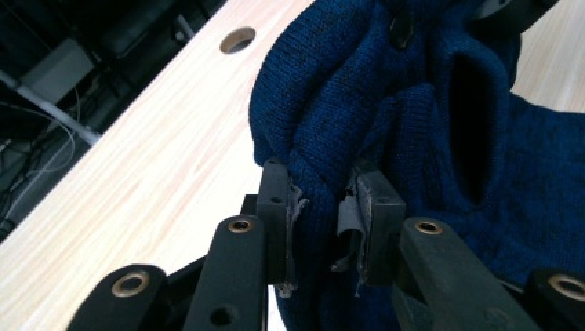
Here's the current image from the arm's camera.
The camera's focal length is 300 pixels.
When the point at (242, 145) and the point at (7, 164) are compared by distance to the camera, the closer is the point at (242, 145).
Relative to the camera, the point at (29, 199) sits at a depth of 62.0 in.
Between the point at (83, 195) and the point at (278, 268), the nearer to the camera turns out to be the point at (278, 268).
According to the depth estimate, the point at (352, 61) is 4.3 in from the camera.
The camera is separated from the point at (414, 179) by 4.8 in.
